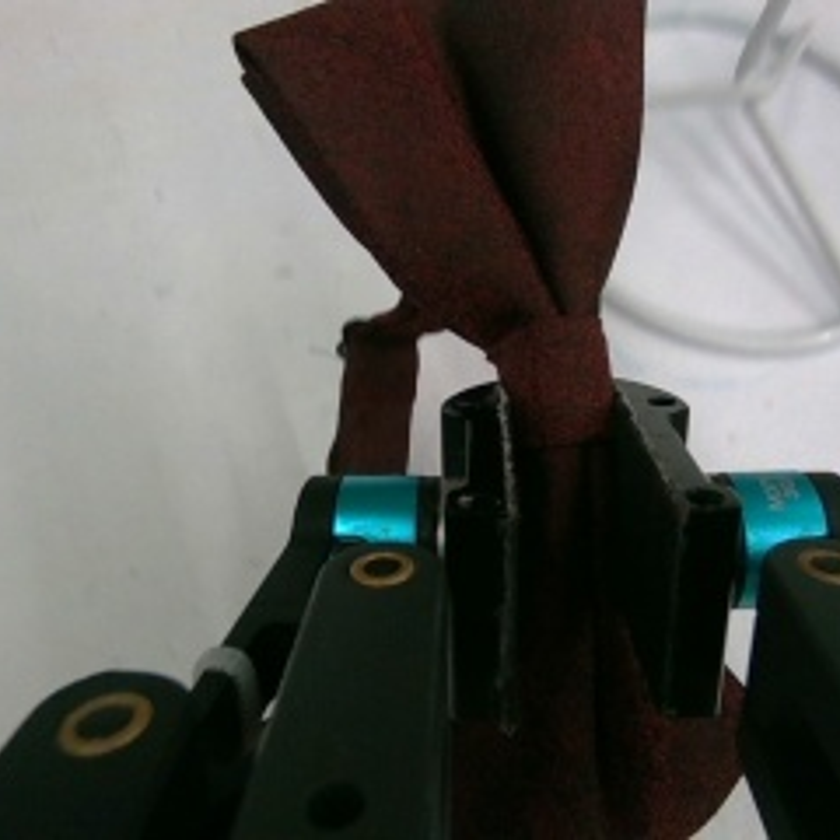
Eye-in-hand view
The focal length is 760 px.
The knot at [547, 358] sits 98 millimeters from the camera.
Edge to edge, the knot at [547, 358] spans 14 millimeters.
